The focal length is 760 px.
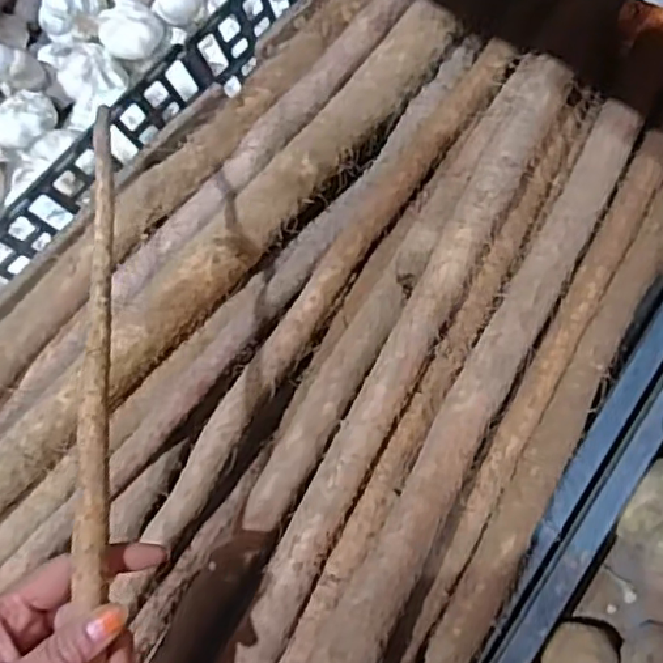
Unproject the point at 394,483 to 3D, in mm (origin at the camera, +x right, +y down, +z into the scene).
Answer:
(41, 96, 483)

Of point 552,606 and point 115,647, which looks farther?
point 552,606

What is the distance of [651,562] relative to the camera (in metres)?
0.497

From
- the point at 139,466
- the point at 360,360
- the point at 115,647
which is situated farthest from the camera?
the point at 139,466

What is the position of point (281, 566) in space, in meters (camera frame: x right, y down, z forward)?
(-0.029, 0.141, 0.463)

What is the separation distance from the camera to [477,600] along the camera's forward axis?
19.67 inches

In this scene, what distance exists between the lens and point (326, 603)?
1.529 ft

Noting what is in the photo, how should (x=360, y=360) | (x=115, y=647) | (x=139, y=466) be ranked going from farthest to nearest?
(x=139, y=466) → (x=360, y=360) → (x=115, y=647)

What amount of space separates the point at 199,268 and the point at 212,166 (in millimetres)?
84

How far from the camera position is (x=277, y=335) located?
524 mm

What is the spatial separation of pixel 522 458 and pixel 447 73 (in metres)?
0.293

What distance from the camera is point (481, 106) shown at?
0.533 m

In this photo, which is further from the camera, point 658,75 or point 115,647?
point 658,75

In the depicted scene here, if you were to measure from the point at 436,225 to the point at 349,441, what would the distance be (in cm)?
15.4

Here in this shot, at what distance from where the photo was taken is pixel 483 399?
47.5 cm

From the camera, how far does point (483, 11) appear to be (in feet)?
1.810

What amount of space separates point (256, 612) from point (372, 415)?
0.443ft

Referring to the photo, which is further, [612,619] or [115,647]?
[612,619]

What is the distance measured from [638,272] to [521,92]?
5.99 inches

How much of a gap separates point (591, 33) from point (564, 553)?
0.377 metres

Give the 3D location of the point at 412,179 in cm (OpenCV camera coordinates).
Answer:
(5.8, -10.7, 53.2)

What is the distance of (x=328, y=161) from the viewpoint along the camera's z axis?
54.6cm

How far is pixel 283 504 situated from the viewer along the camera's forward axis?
48.2 cm
